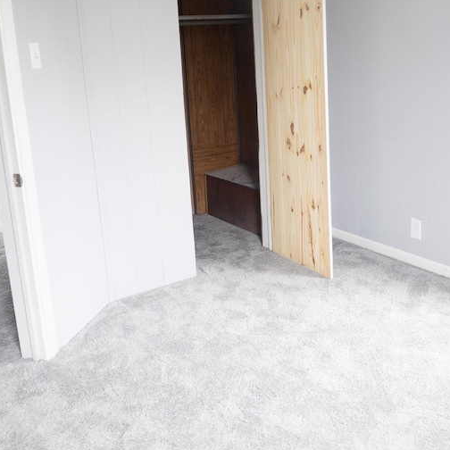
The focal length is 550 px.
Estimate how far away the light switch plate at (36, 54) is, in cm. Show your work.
Edge pixels: (33, 42), (36, 69)
Physical span ≈ 12.9 cm
Span in the image = √((36 − 33)² + (69 − 42)²) = 27 px
Distance from the camera = focal length × physical span / span in the image = 550 × 12.9 / 27 = 262.8 cm
